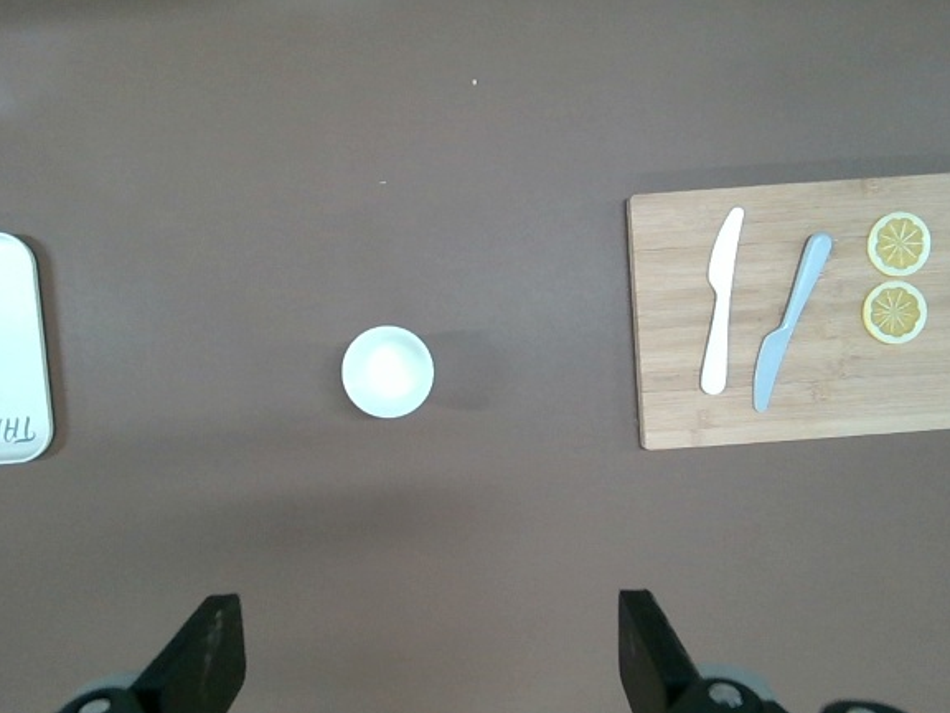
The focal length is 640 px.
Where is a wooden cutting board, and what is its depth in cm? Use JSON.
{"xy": [843, 383], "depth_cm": 59.2}
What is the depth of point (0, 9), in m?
0.597
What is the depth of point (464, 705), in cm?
62.6
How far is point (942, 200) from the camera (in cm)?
58.3
